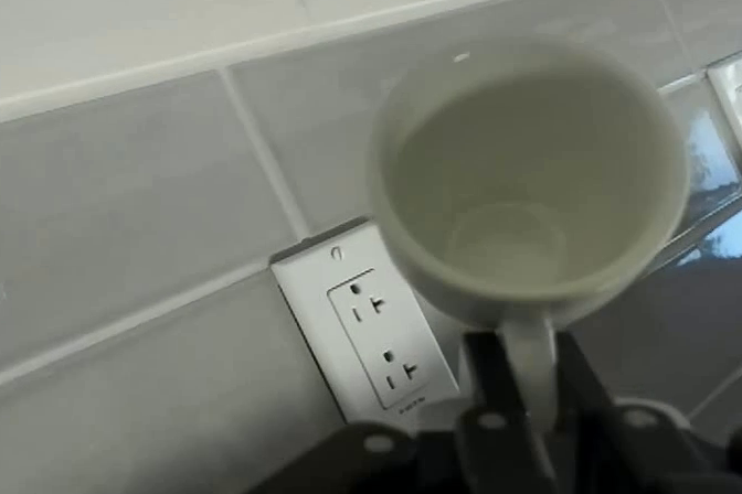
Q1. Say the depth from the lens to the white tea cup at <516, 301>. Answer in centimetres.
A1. The depth is 15cm.

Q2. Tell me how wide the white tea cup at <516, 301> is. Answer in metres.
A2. Looks like 0.06m.

